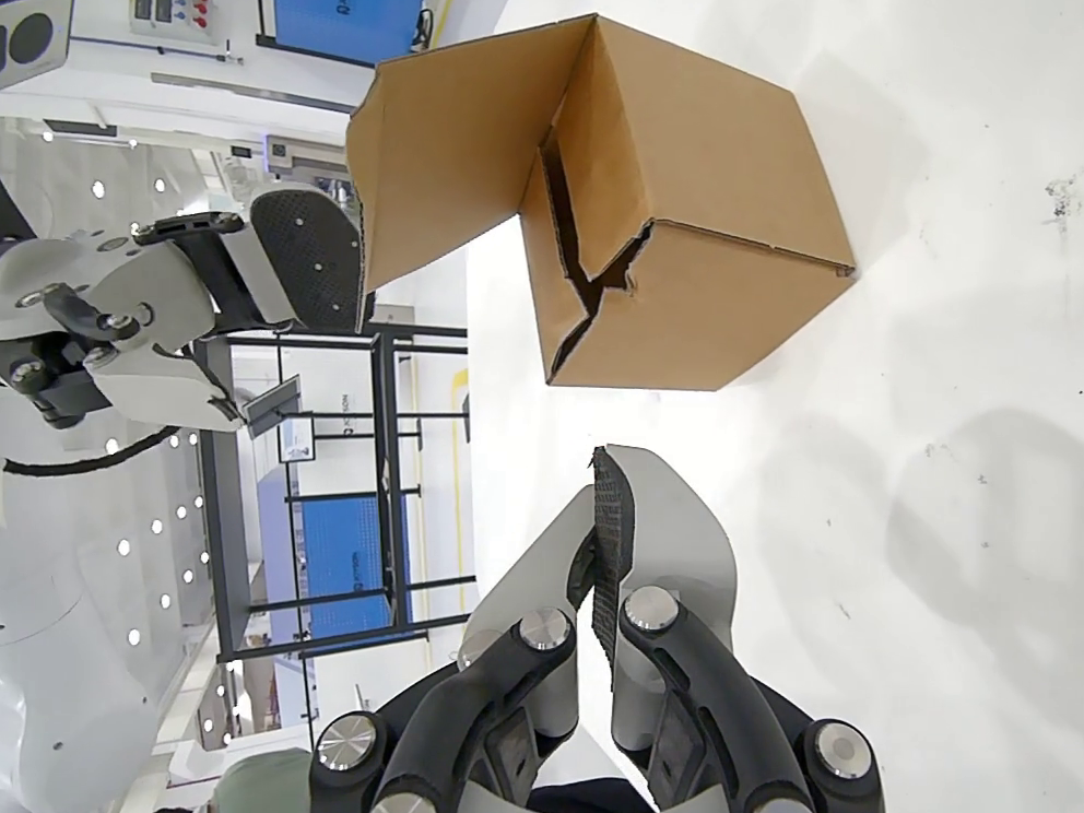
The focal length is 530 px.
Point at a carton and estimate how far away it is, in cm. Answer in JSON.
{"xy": [669, 250], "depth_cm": 14.0}
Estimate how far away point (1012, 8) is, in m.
0.118
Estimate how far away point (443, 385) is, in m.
3.239
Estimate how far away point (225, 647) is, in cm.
116.7
